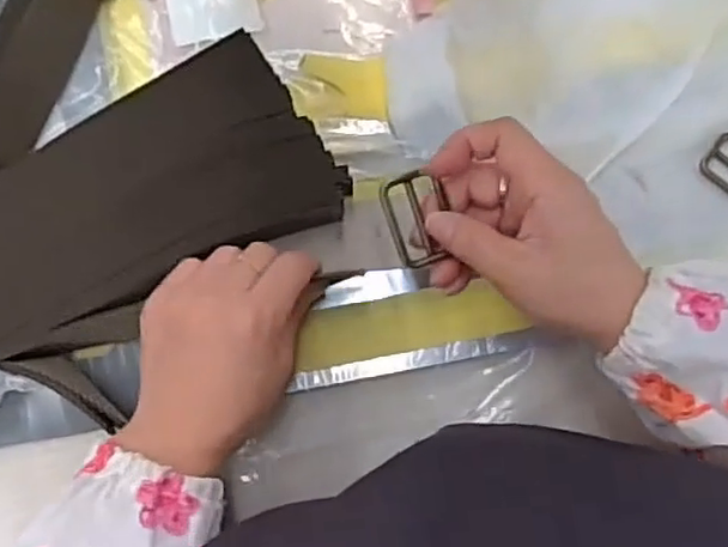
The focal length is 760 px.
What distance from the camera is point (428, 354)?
42.4 cm

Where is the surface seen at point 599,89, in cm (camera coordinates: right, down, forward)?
(12.9, -10.0, 42.5)

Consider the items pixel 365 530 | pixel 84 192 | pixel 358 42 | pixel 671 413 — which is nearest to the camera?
pixel 365 530

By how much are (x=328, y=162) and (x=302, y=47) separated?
8.4cm

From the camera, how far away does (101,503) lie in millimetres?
319

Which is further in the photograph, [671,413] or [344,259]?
[344,259]

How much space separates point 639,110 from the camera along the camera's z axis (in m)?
0.426

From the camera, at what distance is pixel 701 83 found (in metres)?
0.428

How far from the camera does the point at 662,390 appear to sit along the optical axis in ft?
1.051

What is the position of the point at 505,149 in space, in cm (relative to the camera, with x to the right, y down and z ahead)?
(6.1, -5.3, 33.2)

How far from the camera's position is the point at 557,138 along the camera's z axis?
1.393ft

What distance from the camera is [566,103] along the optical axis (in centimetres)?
42.4

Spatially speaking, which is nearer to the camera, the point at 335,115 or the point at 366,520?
the point at 366,520

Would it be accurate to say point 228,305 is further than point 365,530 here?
Yes

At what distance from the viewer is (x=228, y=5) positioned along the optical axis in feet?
1.443

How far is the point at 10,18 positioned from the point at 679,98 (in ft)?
1.183

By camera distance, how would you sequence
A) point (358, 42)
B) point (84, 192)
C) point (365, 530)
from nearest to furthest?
point (365, 530), point (84, 192), point (358, 42)

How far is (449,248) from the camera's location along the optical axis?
13.84 inches

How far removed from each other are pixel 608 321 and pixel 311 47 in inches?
9.12

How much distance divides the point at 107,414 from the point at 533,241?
226 mm

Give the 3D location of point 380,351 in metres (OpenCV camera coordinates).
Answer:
(0.009, 0.044, 0.423)

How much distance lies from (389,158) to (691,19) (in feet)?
0.591

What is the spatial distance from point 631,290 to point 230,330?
0.174 meters
